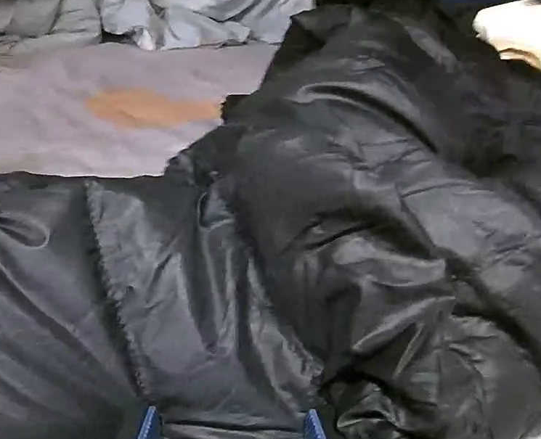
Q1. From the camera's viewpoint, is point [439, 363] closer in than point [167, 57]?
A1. Yes

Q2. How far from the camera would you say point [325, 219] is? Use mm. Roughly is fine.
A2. About 136mm

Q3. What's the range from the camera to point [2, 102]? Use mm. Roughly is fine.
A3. About 375mm

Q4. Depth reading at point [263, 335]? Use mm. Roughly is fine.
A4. About 137mm

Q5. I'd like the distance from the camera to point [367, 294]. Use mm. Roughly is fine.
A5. About 123mm

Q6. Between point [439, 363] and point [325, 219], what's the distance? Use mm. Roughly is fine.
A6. About 54mm

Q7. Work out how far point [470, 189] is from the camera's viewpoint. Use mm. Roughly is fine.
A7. About 128mm

